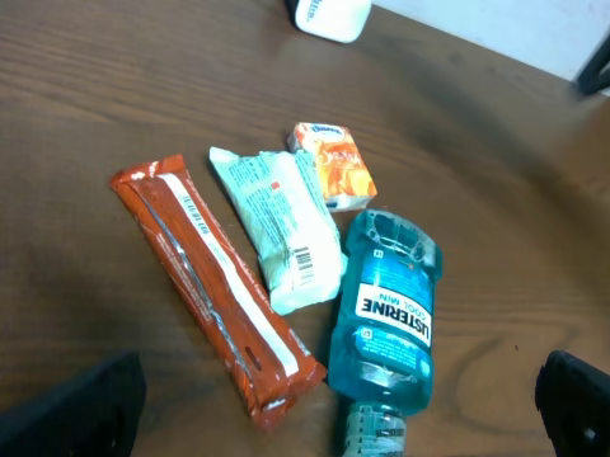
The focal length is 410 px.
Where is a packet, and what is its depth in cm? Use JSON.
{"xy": [275, 368], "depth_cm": 23.0}
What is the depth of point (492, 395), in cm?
30.3
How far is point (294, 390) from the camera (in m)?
0.233
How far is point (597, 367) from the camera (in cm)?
37.6
